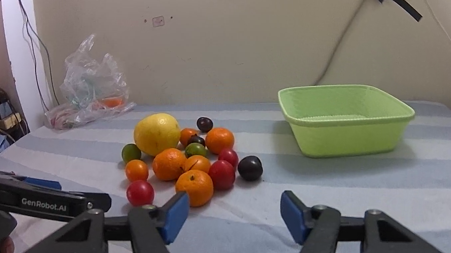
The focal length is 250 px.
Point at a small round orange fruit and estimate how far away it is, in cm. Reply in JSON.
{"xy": [196, 182], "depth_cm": 23.0}
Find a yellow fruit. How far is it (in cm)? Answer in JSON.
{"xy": [157, 133], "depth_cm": 31.2}
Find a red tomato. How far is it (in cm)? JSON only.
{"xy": [140, 193], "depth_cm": 23.5}
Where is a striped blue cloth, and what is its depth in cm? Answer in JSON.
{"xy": [441, 182], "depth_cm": 19.7}
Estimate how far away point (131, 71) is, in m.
0.61
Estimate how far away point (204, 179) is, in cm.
23.4
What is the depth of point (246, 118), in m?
0.45
